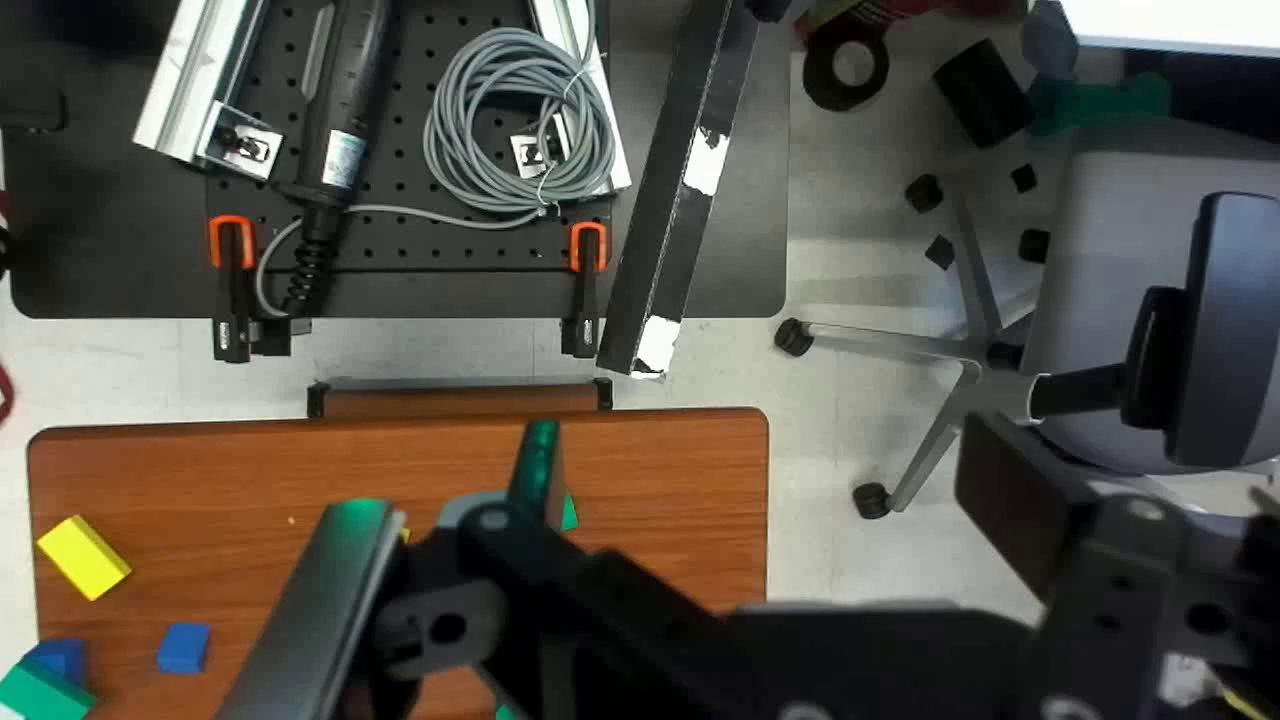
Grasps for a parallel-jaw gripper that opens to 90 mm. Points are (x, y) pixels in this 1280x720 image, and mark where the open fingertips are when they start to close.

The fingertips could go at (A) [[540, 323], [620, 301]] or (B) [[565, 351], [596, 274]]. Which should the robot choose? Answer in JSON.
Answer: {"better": "A", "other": "finger_hits_object"}

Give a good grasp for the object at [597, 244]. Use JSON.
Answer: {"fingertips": [[563, 289], [604, 289]]}

